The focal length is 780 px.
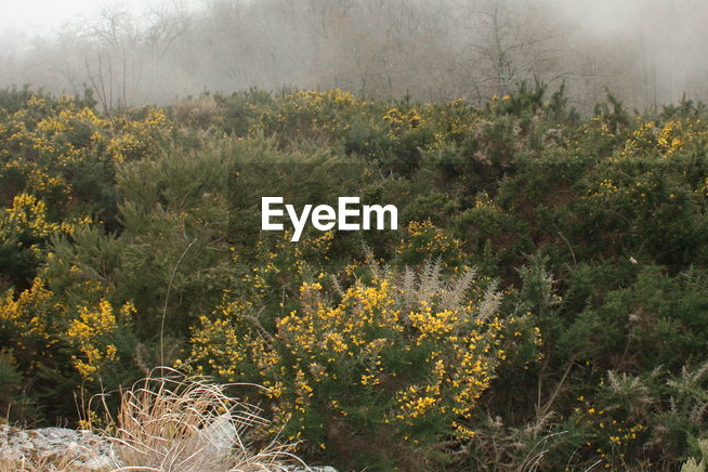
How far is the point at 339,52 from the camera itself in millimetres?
50308

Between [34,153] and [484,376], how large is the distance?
277 inches

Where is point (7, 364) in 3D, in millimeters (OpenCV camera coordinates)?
(-2359, 875, 5672)

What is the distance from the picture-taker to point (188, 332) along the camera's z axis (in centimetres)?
612

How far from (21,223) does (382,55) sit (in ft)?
142

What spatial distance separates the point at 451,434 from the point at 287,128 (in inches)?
319

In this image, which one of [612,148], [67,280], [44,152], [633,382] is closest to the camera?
[633,382]

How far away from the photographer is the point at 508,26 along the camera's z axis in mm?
43661

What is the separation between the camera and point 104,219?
28.8ft

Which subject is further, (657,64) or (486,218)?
(657,64)

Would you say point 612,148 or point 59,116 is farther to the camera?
point 59,116

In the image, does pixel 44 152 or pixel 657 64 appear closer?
pixel 44 152

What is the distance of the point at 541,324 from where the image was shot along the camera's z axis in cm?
568

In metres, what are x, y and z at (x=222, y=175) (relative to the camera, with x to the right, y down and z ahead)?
(-1.17, -0.55, 7.18)

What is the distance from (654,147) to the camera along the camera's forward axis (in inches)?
303

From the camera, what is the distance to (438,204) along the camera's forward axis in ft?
24.1

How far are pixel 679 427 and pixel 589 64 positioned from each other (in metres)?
54.1

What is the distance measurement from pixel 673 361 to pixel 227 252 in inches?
142

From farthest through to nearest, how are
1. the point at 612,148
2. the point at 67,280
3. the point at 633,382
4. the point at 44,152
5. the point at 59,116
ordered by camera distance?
the point at 59,116
the point at 44,152
the point at 612,148
the point at 67,280
the point at 633,382

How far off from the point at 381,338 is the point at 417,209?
319 centimetres

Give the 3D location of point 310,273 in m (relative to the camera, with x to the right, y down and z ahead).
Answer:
(-0.27, 0.24, 5.17)

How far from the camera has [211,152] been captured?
748cm

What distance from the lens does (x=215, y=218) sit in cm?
676
